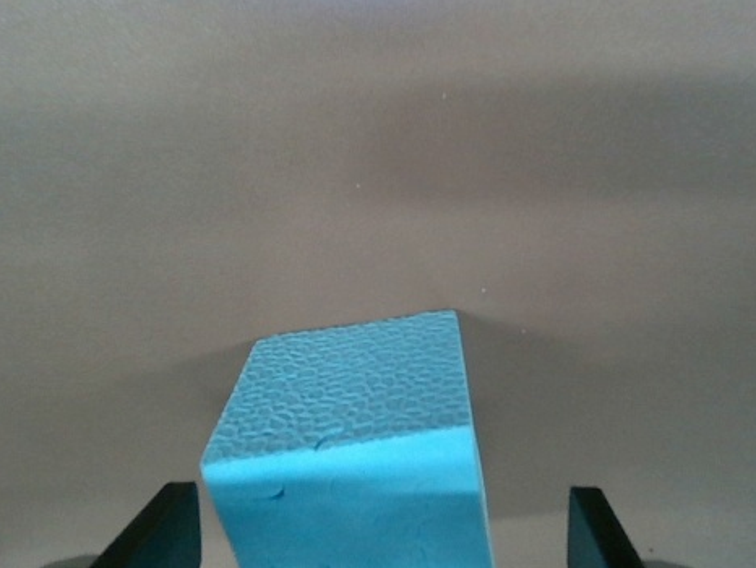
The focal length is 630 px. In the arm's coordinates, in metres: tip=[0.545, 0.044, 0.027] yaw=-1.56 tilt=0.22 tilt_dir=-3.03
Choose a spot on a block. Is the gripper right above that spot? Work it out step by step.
Block: at (354, 505)
Going straight down, the gripper lands at: (389, 500)
Offset right in the picture: about -0.006 m
Offset up in the picture: about 0.019 m
Picture right, in the arm's axes = (cos(yaw), sin(yaw)) = (cos(-1.56), sin(-1.56)) = (0.011, -1.000)
Picture up, in the arm's axes = (-sin(yaw), cos(yaw)) = (1.000, 0.011)
Move = offset right * picture right + offset up * picture up = -0.006 * (0.011, -1.000) + 0.019 * (1.000, 0.011) = (0.019, 0.006) m
New position = tip + move = (0.545, 0.044) + (0.019, 0.006) = (0.564, 0.050) m
Distance to move = sqrt(0.019^2 + 0.006^2) = 0.01992 m
Lined up (within 0.02 m)? 0.01992 < 0.02, so yes
